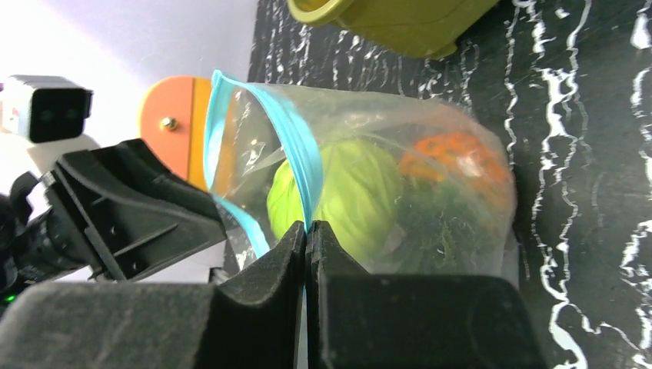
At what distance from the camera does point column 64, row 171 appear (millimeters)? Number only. 220
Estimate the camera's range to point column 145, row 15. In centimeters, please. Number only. 73.7
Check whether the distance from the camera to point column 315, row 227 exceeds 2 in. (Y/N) Y.
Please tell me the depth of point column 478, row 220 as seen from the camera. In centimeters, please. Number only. 23.1
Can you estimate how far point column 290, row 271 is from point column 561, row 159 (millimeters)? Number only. 275
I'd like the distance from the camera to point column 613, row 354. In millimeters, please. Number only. 231
